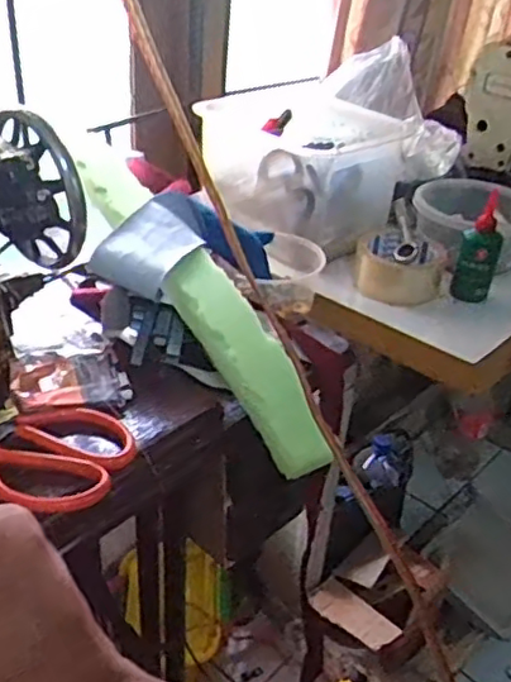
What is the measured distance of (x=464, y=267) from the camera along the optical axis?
80.8 cm

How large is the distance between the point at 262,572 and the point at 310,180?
78.1 cm

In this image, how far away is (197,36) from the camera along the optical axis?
98.7cm

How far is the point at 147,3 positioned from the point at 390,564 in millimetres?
923

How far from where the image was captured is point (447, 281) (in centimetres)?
82.0

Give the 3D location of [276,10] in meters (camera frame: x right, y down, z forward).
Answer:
(0.032, -0.527, 1.176)

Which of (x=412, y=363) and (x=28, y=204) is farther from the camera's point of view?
(x=412, y=363)

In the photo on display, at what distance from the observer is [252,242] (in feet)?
2.516

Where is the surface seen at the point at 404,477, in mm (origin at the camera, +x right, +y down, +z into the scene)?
(267, 246, 1325)

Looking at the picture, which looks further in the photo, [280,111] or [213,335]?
[280,111]

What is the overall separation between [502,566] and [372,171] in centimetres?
83.7

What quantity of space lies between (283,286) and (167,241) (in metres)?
0.179

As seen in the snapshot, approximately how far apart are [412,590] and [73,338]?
0.775 metres

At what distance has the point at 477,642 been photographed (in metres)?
1.218

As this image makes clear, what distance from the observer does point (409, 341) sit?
2.502 ft

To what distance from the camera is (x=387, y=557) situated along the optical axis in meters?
1.209

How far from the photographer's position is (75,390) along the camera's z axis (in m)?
0.597

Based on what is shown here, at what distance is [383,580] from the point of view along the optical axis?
47.26 inches

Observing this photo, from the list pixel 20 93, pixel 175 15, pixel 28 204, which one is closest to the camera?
pixel 28 204

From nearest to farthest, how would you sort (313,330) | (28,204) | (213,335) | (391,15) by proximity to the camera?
(28,204) → (213,335) → (313,330) → (391,15)

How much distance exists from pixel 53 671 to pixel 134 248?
17.94 inches

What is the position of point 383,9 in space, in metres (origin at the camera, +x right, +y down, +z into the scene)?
(0.199, -0.516, 1.156)

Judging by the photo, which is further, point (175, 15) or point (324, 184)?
point (175, 15)
